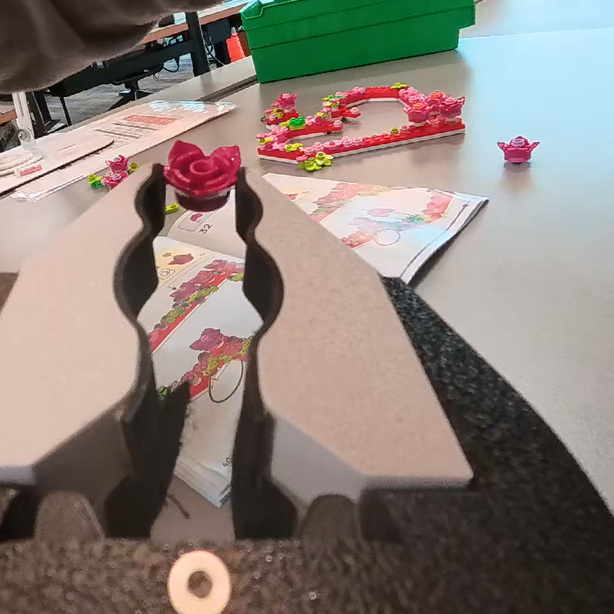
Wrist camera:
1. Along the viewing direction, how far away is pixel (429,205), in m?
0.343 m
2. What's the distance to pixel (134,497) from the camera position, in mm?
187 mm
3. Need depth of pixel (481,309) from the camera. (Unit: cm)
26.2 cm
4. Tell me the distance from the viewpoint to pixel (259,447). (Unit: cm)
7.9 cm
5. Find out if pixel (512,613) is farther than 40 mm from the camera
Yes
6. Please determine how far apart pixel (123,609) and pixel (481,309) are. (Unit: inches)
9.1 in
